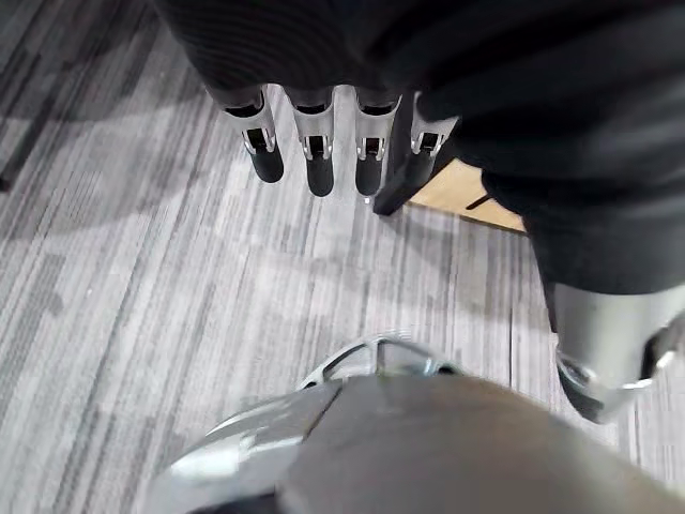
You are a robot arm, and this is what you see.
In the depth comparison of the spot at [356, 256] and the spot at [587, 475], the closer one is the spot at [587, 475].
The photo places the spot at [493, 328] at a depth of 666 mm.
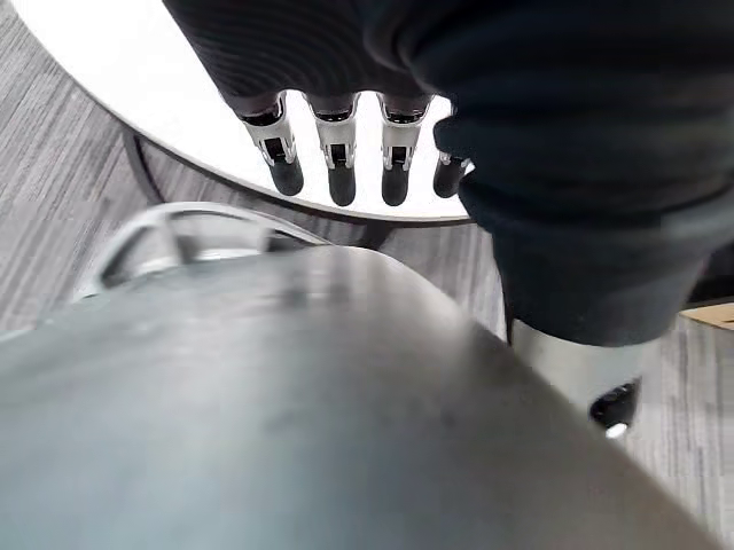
In the depth comparison of the spot at [634, 290] and the spot at [335, 327], the closer one is the spot at [634, 290].
The photo places the spot at [546, 253] at a depth of 67 mm.
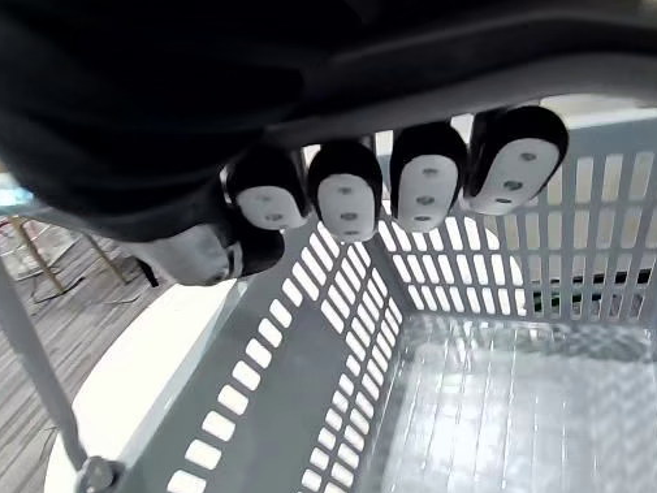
The photo places the spot at [518, 376] at a depth of 304 mm.
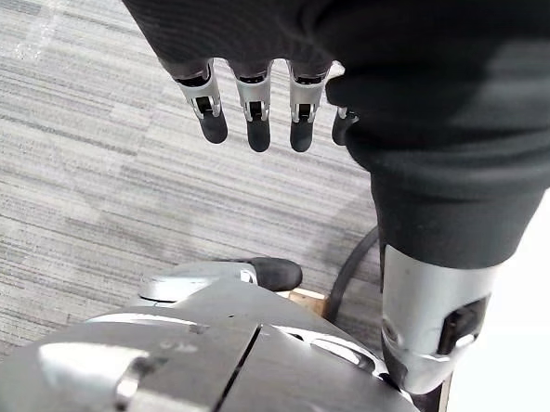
The photo places the spot at [41, 83] at a depth of 642 mm.
